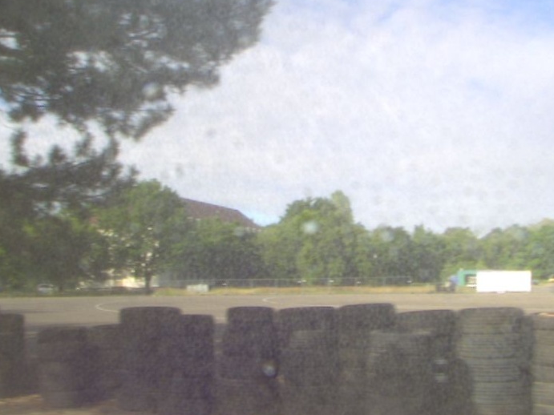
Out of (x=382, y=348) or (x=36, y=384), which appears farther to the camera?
(x=36, y=384)

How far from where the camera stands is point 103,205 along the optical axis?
12425mm

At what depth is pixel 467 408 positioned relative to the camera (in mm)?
7663

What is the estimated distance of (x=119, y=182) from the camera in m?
12.6

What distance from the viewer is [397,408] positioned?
7068mm

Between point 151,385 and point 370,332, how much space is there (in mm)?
2672

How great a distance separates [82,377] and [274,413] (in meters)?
2.50

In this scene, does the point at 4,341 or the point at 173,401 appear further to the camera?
the point at 4,341

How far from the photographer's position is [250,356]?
8.35 m

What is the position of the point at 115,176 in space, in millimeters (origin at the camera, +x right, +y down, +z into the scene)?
(-2791, -507, 13549)

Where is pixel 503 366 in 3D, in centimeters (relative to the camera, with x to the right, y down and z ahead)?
(216, 146, 749)

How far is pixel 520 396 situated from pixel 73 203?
721 cm

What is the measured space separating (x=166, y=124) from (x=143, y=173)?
107cm

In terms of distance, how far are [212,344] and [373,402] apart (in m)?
2.15

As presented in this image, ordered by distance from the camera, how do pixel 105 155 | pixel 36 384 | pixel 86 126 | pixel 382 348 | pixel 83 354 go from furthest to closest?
pixel 105 155 > pixel 86 126 > pixel 36 384 > pixel 83 354 > pixel 382 348

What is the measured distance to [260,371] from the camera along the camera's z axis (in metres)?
8.36

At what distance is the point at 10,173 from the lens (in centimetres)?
1337

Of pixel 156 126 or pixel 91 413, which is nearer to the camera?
pixel 91 413

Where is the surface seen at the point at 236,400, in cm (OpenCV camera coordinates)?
(-45, 200, 829)

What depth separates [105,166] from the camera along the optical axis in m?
13.8

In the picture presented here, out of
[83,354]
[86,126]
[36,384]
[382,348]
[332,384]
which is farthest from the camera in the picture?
[86,126]

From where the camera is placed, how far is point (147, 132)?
1199cm

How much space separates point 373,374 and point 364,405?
37 centimetres
